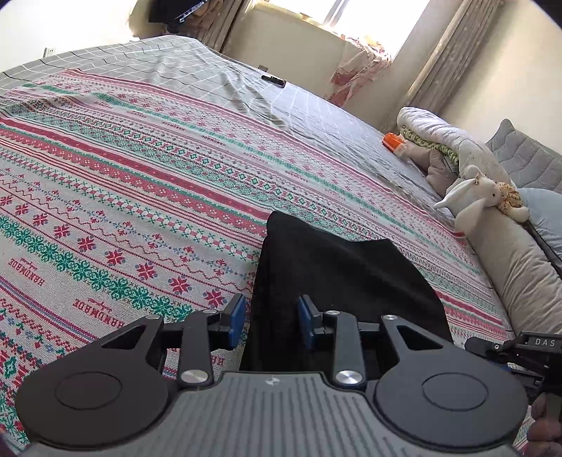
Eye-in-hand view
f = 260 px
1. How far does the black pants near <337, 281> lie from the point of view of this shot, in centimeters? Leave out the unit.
22.3
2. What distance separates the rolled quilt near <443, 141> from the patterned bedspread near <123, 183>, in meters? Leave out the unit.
1.151
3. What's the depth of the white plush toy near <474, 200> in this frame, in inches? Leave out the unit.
23.6
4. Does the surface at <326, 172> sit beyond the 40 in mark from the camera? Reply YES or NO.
NO
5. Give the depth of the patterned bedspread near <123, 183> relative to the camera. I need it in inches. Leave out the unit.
9.0
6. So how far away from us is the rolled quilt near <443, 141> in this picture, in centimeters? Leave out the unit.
88.2
